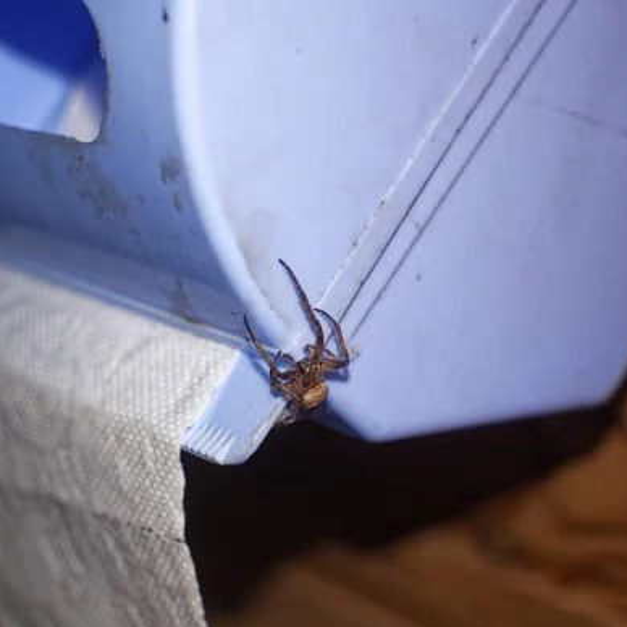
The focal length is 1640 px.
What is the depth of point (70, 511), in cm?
47.3
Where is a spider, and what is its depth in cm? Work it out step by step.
Location: (306, 367)
Edges: (288, 265), (294, 420)
Apparent size = sqrt((294 - 288)^2 + (420 - 265)^2) = 155 px
Real size ≈ 3.7 cm
Distance = focal length * real size / apparent size = 1640 * 3.7 / 155 = 39.1 cm
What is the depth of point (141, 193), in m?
0.388
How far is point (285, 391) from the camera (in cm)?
39.8
